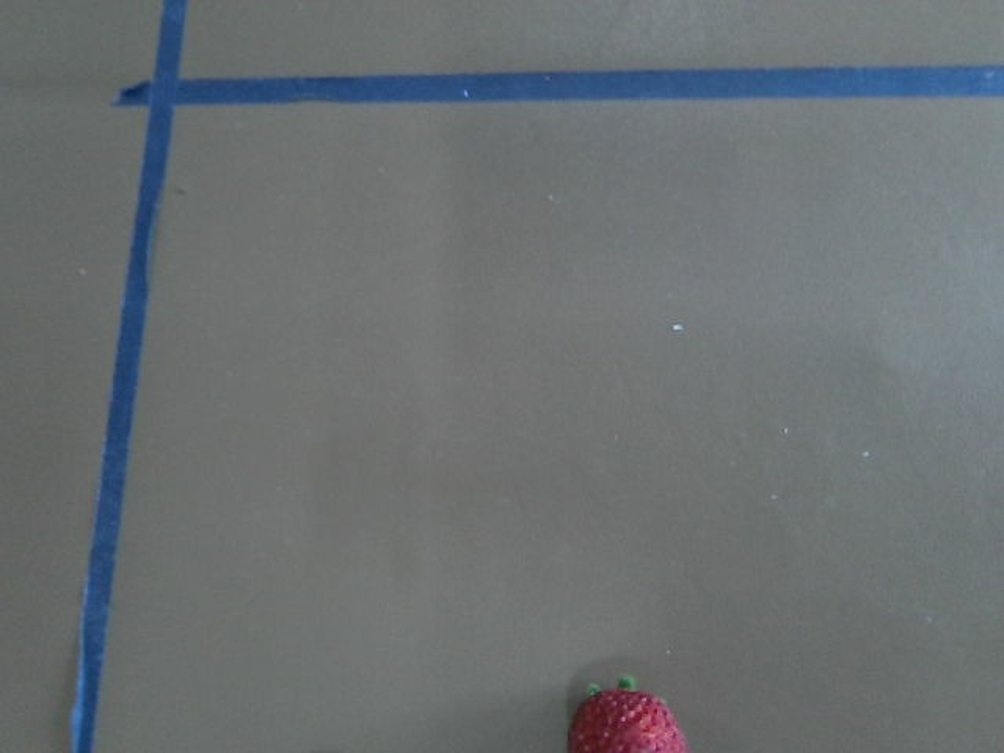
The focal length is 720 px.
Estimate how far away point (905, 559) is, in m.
0.225
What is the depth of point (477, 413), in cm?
25.3
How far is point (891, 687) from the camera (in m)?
0.222
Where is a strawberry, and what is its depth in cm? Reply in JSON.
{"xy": [625, 720], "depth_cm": 21.2}
